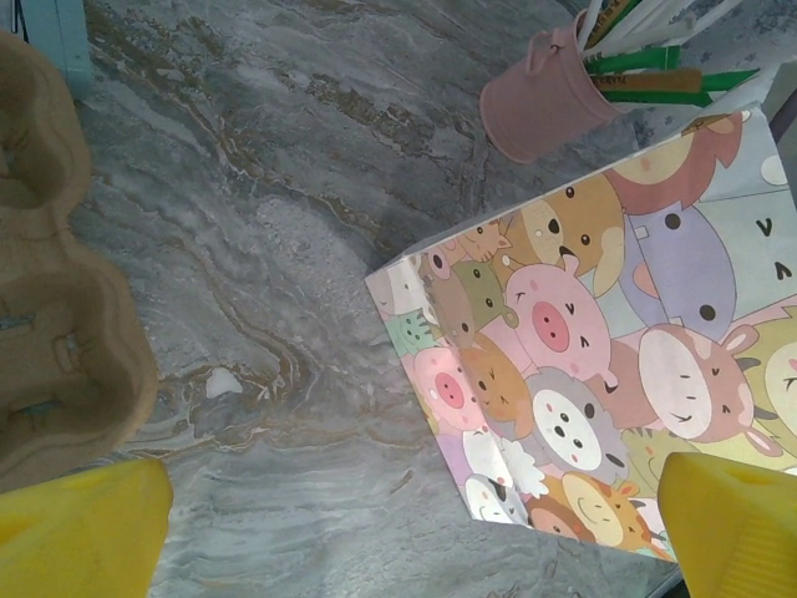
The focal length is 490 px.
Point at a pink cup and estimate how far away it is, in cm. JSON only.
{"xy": [543, 102], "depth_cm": 43.2}
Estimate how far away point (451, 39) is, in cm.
48.3
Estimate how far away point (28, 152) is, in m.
0.245
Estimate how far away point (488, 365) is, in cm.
29.9
